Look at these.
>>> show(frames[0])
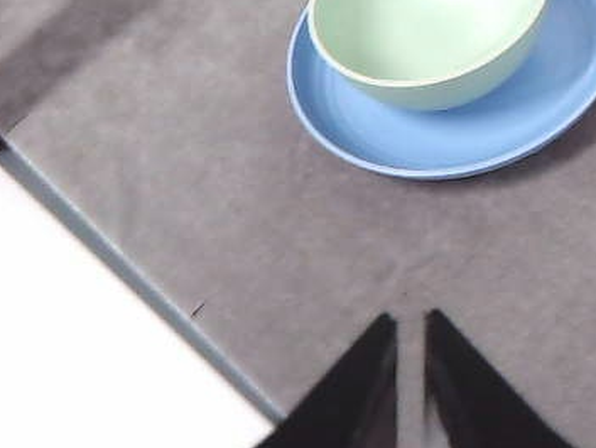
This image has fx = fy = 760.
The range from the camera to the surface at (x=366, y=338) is 113 millimetres.
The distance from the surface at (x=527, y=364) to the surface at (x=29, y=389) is 260 millimetres.
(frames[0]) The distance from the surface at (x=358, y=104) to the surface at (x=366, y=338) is 344 millimetres.
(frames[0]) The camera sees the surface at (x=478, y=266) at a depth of 375 millimetres.
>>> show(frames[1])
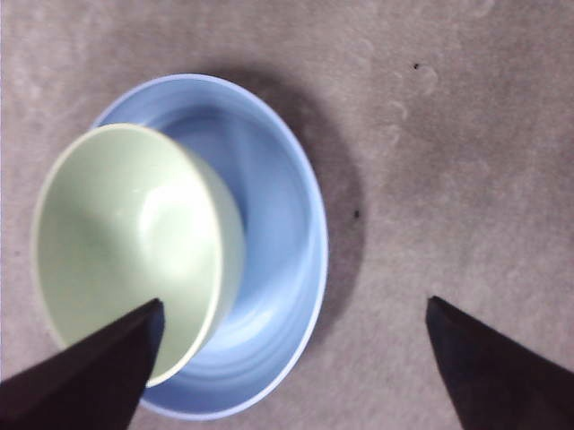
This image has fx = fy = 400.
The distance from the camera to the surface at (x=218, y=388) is 240 millimetres.
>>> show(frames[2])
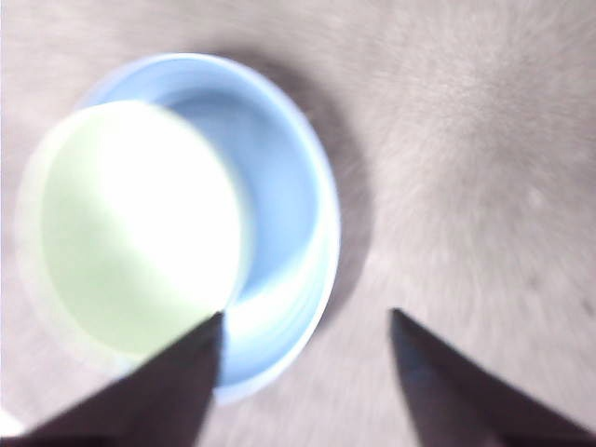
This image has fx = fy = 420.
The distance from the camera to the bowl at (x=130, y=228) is 255 millimetres.
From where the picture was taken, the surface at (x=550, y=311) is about 192 millimetres away.
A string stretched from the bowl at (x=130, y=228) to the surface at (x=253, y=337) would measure 99 millimetres.
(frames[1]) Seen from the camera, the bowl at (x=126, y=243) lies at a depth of 277 millimetres.
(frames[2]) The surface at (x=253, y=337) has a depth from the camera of 243 millimetres.
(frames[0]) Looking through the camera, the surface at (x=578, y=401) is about 329 millimetres away.
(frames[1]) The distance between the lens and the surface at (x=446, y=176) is 198 millimetres.
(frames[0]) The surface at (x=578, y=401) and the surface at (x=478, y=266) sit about 80 millimetres from each other.
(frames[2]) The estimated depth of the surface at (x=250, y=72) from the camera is 237 millimetres.
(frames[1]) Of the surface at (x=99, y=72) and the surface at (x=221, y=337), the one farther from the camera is the surface at (x=99, y=72).
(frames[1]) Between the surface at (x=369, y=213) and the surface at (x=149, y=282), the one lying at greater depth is the surface at (x=149, y=282).
